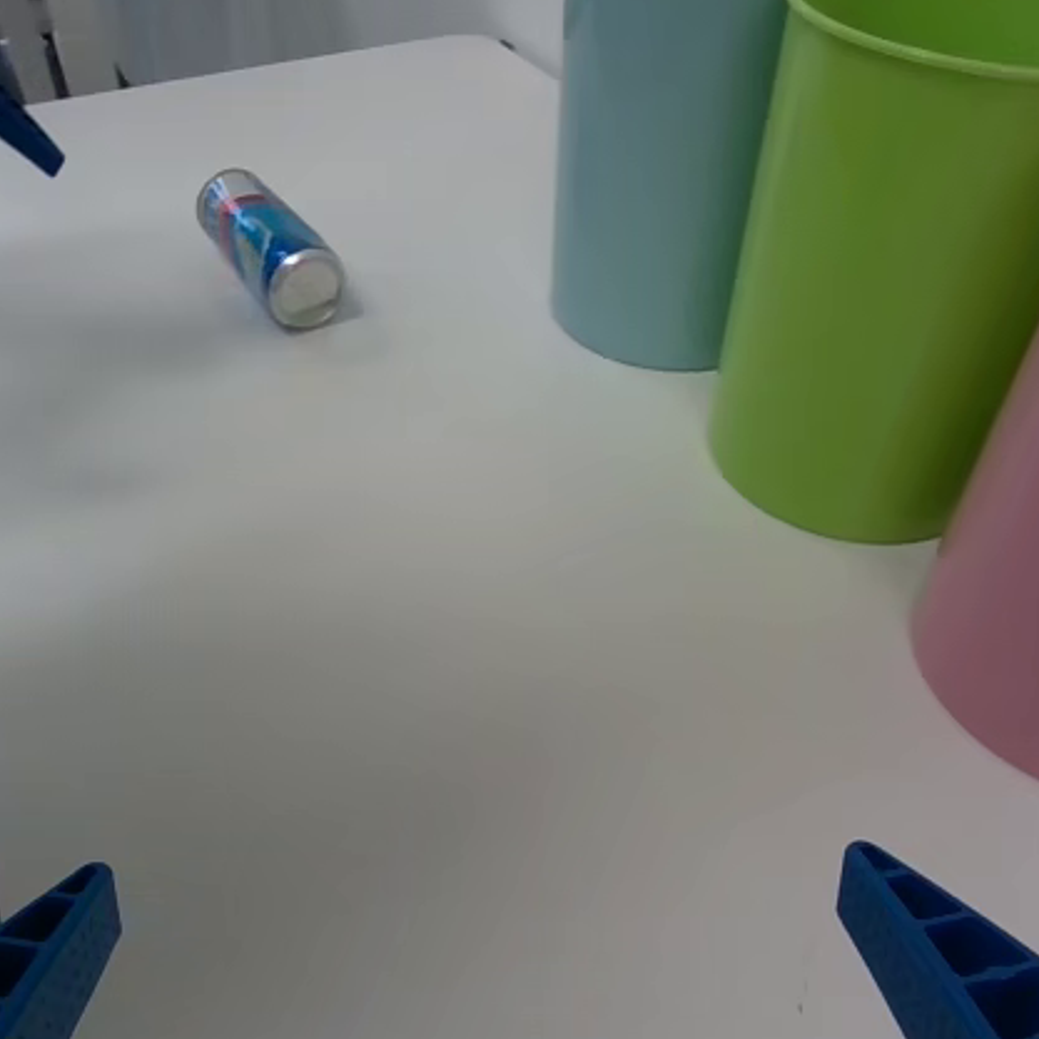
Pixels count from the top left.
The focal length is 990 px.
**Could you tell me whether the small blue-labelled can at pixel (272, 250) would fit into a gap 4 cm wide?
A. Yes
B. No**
B. No

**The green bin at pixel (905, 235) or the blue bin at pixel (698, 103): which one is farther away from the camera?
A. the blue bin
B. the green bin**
A. the blue bin

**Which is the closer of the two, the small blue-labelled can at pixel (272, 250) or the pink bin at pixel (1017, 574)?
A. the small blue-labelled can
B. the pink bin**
B. the pink bin

